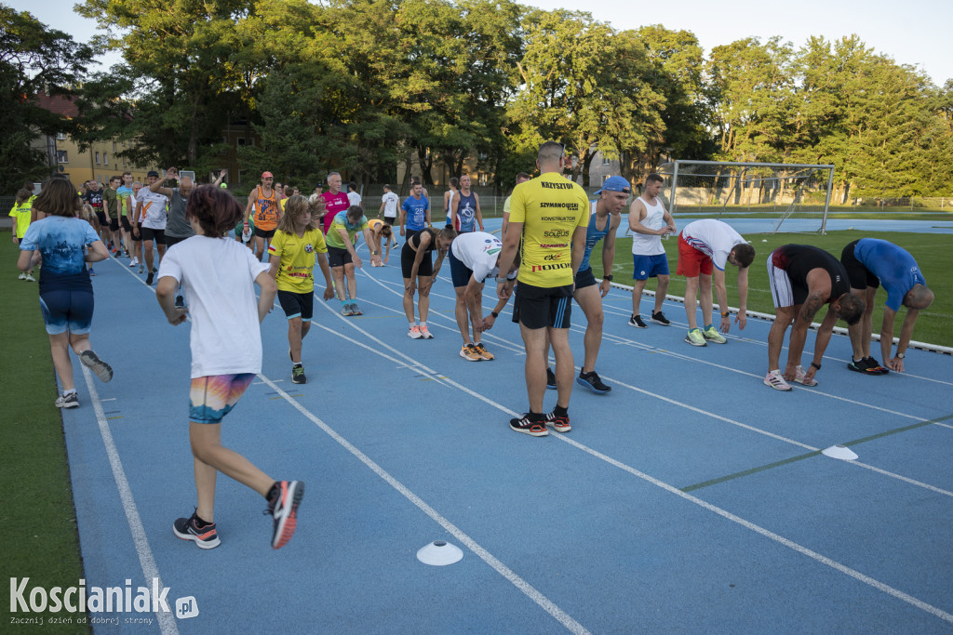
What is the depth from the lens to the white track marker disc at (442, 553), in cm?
341.4
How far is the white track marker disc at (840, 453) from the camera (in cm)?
489.5
